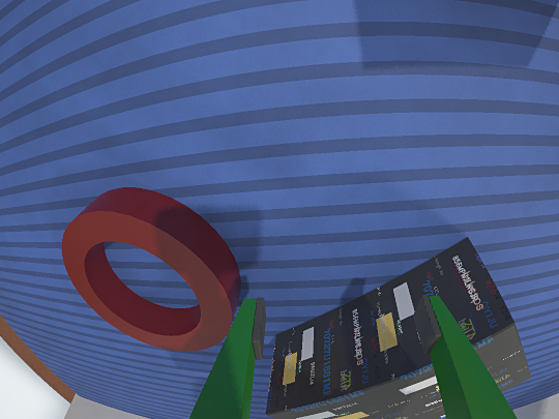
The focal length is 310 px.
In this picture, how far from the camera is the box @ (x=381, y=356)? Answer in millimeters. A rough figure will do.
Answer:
129 millimetres.
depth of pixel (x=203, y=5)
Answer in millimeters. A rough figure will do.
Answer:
101 millimetres.
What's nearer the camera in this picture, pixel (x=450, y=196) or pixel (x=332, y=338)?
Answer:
Pixel (x=450, y=196).
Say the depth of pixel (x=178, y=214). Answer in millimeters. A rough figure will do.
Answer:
144 millimetres.
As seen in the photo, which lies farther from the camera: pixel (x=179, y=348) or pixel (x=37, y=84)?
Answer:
Pixel (x=179, y=348).
